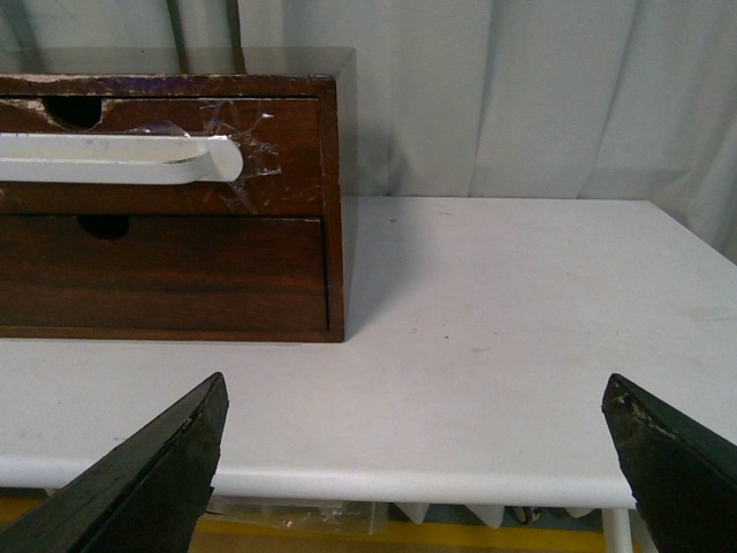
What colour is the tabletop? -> The tabletop is white.
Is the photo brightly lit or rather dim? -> The photo is rather dim, with soft, muted lighting.
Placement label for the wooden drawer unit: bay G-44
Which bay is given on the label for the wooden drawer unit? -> The label gives bay G-44.
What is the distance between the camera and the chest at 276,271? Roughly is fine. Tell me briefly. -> Roughly 35 cm from the viewpoint.
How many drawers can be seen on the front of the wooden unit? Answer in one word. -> Two
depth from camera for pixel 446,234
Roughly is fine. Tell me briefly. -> Somewhere near 58 cm.
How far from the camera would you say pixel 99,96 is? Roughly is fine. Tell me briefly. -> Depth: 29 cm.
